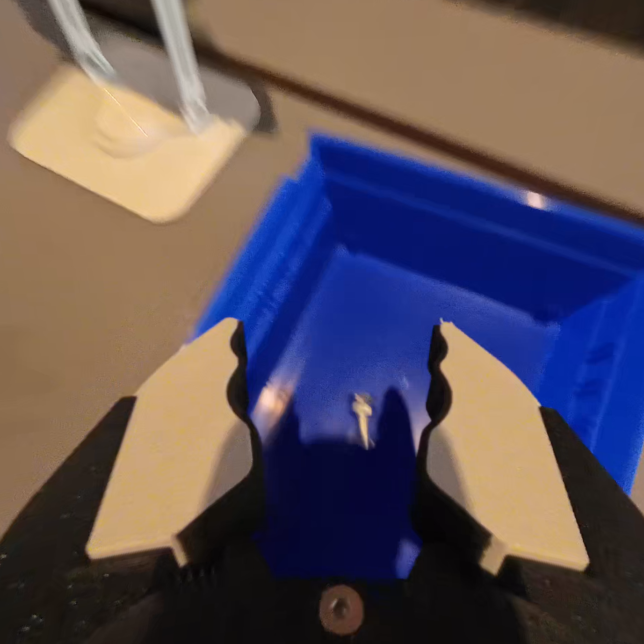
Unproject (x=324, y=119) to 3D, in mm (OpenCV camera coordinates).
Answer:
(5, -195, 380)

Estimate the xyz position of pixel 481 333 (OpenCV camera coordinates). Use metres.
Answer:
(0.123, 0.010, 0.281)

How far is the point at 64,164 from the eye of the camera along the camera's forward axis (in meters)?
0.403

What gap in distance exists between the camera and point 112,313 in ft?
1.116

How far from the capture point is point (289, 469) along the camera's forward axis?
266 millimetres

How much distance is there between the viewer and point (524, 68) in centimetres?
36.5

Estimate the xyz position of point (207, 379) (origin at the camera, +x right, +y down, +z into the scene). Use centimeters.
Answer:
(-2.8, 1.5, 9.6)

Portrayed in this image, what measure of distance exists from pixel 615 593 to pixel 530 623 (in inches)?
0.70

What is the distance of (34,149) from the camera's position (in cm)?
41.6

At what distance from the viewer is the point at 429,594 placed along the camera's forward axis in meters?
0.049

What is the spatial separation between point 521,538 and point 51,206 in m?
0.470

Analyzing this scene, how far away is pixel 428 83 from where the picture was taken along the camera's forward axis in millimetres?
376

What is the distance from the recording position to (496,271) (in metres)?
0.258

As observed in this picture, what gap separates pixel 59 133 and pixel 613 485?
0.529m

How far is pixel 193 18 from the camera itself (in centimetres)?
45.4

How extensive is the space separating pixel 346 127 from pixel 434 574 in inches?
15.28
